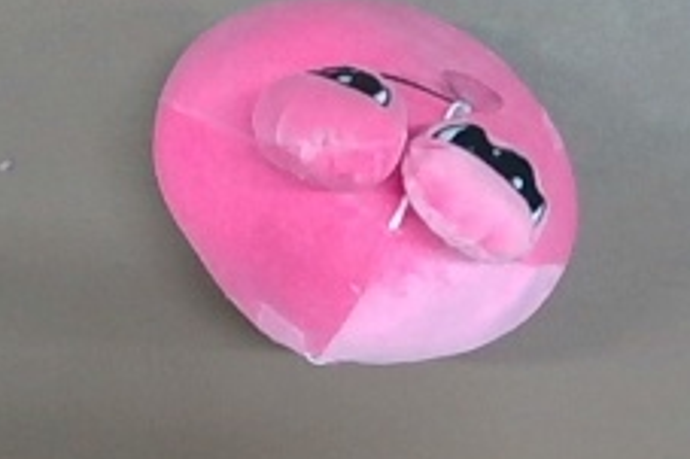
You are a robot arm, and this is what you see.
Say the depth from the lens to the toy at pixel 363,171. 0.417m
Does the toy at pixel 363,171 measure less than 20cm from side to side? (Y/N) Y
